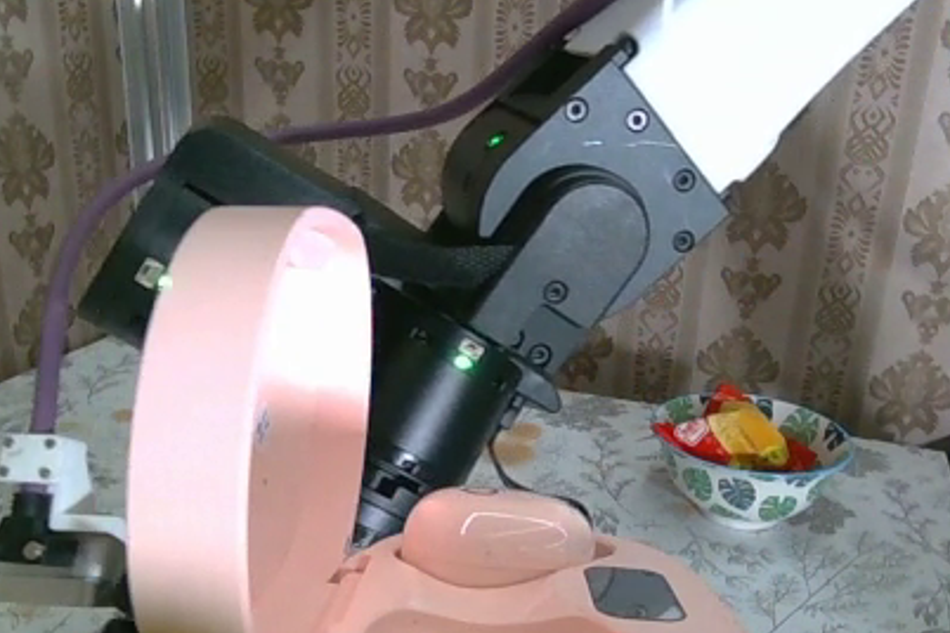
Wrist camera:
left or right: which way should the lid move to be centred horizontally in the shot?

right

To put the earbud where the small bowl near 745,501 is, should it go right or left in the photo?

right

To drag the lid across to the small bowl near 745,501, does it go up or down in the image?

down

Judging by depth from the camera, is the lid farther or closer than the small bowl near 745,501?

closer

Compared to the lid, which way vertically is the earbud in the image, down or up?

down

